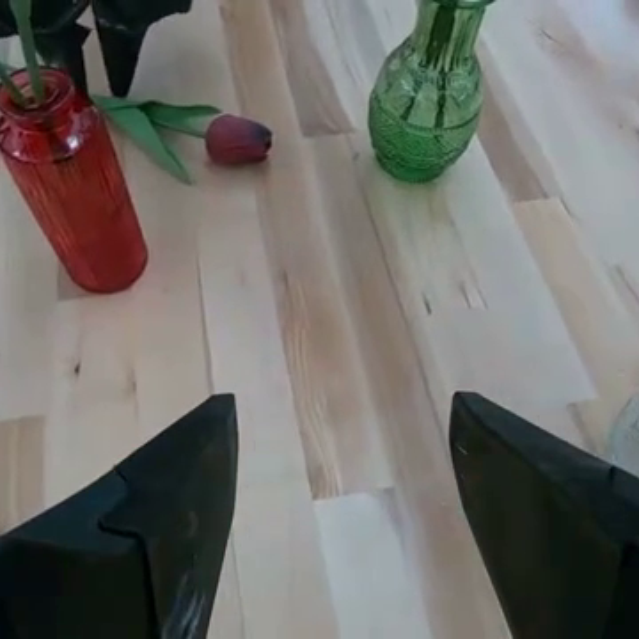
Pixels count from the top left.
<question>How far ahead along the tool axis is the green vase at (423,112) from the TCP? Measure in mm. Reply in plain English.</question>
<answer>The gripper's remaining advance to be level with the green vase at (423,112) is 280mm.</answer>
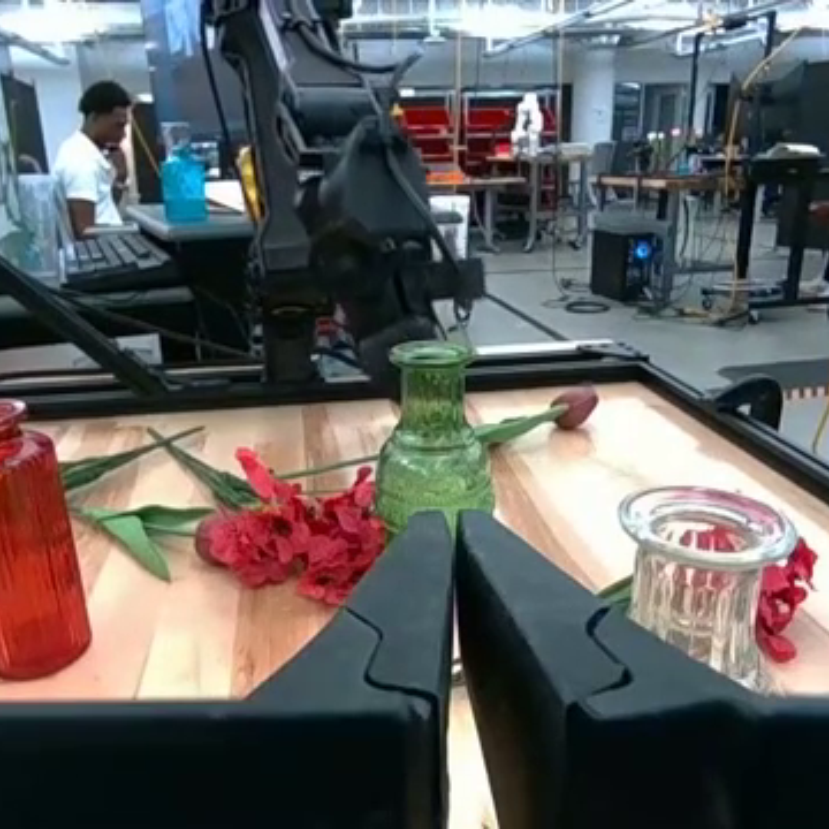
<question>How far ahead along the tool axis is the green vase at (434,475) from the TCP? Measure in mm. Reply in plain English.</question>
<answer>The gripper's remaining advance to be level with the green vase at (434,475) is 283mm.</answer>
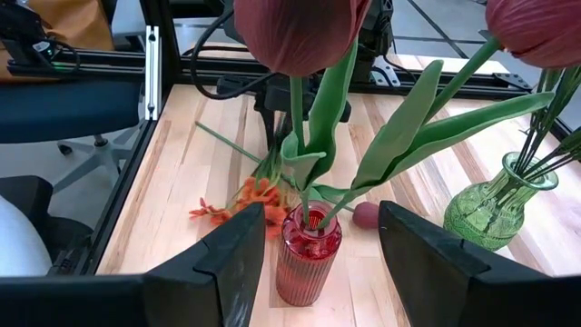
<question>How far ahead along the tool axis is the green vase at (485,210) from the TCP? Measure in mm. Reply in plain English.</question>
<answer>The gripper's remaining advance to be level with the green vase at (485,210) is 185mm.</answer>
